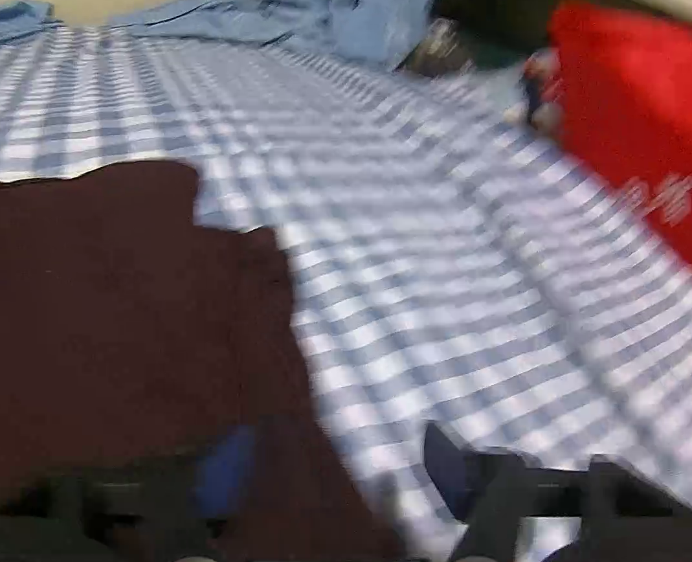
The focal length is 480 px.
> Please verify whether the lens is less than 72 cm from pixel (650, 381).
Yes.
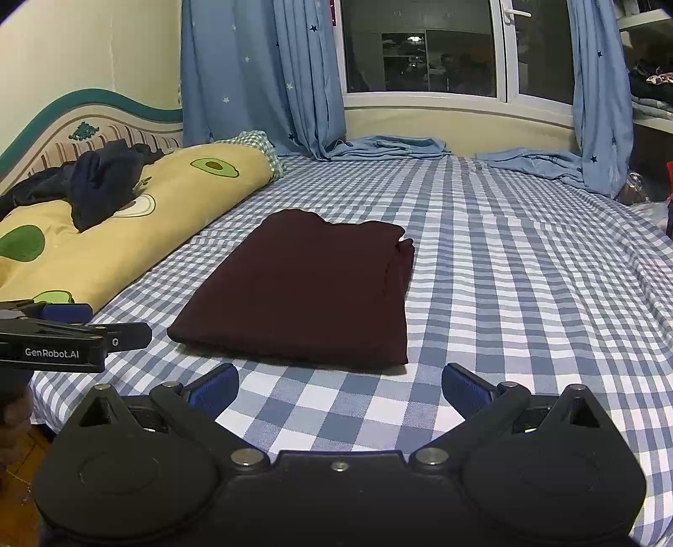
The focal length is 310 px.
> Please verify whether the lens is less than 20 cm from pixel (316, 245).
No.
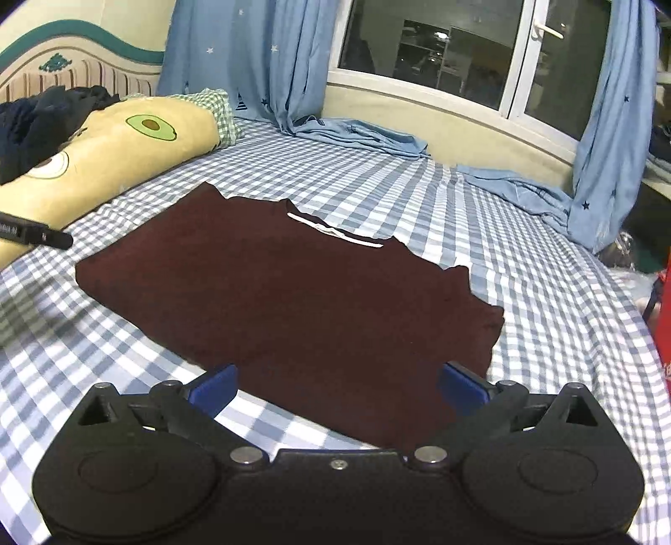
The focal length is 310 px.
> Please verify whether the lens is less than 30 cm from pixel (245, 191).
No.
